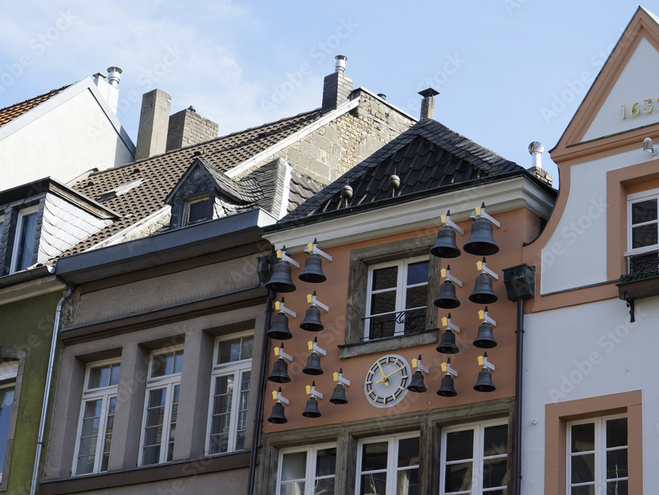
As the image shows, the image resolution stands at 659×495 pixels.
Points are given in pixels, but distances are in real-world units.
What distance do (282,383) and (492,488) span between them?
12.8 ft

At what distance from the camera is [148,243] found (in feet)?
75.6

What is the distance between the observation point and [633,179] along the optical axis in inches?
720

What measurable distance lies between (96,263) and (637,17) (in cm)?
964

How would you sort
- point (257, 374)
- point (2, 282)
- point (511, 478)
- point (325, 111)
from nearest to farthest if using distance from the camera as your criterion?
point (511, 478), point (257, 374), point (2, 282), point (325, 111)

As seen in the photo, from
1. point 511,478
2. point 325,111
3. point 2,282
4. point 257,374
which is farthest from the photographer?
point 325,111

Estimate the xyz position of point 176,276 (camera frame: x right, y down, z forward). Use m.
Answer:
(-2.42, 0.46, 22.92)

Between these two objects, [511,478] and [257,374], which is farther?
[257,374]

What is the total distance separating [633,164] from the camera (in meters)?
18.4

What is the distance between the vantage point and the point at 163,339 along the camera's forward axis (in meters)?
22.6

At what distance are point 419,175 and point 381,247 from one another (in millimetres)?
1260

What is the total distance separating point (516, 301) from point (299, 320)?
144 inches

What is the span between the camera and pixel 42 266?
24211mm

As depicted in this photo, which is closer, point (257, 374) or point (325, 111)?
point (257, 374)

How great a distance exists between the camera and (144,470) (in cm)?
2151

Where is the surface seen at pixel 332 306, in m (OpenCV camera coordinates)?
(0.04, 0.83, 20.46)

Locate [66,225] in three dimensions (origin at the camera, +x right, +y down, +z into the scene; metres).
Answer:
(-4.64, -0.39, 25.55)

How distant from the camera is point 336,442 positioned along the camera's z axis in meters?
19.6

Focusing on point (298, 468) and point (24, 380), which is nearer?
point (298, 468)

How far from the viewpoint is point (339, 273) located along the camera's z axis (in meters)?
20.6

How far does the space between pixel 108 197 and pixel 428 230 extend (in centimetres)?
1058

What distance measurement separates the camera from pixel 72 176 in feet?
105

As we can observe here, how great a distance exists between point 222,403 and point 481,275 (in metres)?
5.15
